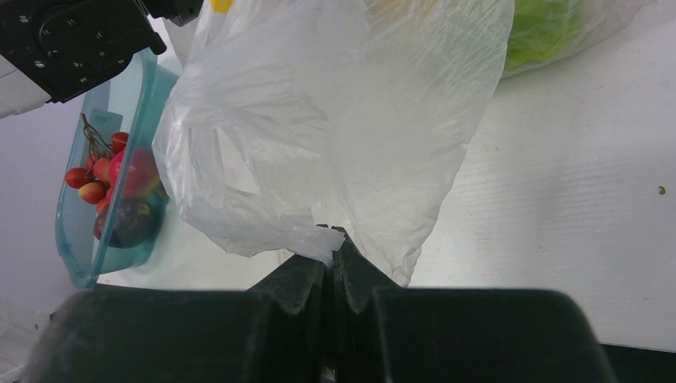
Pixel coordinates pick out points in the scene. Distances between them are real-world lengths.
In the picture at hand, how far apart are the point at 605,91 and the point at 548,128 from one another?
0.116 feet

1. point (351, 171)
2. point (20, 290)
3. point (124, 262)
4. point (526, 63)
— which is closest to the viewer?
point (351, 171)

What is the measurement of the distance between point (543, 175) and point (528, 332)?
0.221 meters

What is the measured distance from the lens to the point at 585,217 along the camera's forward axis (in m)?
0.202

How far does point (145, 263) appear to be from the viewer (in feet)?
1.793

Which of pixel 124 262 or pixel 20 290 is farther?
pixel 20 290

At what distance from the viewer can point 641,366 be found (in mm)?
178

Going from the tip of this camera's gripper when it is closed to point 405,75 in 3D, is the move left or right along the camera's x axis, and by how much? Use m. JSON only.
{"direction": "right", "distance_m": 0.040}

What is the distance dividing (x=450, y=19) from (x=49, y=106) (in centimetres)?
86.4

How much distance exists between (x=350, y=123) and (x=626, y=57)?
0.171 metres

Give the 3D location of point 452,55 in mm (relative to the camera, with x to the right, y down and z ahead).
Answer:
(64, -74, 188)

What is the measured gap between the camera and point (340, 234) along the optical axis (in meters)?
0.131

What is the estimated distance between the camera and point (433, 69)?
185mm

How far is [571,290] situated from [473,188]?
84mm

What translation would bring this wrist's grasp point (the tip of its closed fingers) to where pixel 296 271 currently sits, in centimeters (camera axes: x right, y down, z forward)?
(-0.7, 0.3, -5.7)

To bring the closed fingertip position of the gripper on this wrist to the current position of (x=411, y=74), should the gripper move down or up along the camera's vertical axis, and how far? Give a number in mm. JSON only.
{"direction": "up", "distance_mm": 80}

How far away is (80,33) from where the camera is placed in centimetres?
19.1

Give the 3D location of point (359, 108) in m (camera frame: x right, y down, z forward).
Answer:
(0.012, -0.041, 0.175)

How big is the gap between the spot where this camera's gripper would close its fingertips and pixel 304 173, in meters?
0.033

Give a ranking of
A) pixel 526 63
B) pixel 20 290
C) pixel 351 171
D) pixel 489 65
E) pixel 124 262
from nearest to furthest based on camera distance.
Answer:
pixel 351 171
pixel 489 65
pixel 526 63
pixel 124 262
pixel 20 290

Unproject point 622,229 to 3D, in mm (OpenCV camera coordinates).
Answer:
(160, 21, 190)

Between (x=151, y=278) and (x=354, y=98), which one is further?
(x=151, y=278)

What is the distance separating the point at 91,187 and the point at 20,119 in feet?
0.948

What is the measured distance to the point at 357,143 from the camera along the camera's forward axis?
0.173 meters

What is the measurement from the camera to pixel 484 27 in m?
0.190

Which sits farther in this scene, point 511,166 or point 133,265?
point 133,265

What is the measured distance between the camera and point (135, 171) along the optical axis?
0.463m
